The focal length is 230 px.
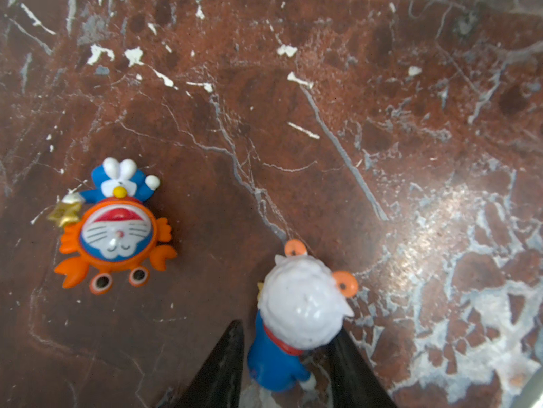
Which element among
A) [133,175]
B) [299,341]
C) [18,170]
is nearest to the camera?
[299,341]

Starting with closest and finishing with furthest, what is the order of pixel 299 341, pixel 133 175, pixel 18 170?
pixel 299 341, pixel 133 175, pixel 18 170

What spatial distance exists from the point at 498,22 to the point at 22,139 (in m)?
0.241

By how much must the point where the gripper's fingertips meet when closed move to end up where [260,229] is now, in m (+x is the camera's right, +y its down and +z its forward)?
(-0.010, -0.040, 0.011)

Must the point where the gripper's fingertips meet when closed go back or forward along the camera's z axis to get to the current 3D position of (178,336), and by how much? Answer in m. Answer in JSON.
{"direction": "forward", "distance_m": 0.019}

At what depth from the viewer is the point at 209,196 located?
0.366 feet

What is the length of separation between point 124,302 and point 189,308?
37mm

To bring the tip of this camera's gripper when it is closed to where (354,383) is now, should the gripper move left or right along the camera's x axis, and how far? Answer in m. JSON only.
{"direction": "right", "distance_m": 0.017}

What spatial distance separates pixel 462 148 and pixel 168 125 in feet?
0.435

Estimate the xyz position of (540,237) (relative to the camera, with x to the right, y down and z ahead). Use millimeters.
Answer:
(101, 12, 79)

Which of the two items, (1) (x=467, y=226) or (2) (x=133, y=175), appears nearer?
(1) (x=467, y=226)

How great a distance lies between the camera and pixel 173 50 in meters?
0.118

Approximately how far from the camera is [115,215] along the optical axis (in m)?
0.099

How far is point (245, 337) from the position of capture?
10.6 cm

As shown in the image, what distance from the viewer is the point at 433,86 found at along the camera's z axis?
0.292ft

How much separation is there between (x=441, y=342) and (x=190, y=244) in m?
0.114

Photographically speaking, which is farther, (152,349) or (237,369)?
(152,349)

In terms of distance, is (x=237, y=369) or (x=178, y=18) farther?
(x=178, y=18)

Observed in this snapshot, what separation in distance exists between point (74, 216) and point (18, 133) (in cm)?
9.2

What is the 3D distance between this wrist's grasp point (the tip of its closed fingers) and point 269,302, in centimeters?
2.5

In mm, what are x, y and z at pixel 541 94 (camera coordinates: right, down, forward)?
(103, -39, 80)

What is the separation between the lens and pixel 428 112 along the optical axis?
0.089 metres

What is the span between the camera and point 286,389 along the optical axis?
10.1 cm

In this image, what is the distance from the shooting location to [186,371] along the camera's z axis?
112 millimetres

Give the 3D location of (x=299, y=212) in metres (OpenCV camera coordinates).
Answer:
(0.013, 0.004, 0.101)

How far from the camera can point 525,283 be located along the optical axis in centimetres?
8.0

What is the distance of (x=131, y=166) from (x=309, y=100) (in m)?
0.083
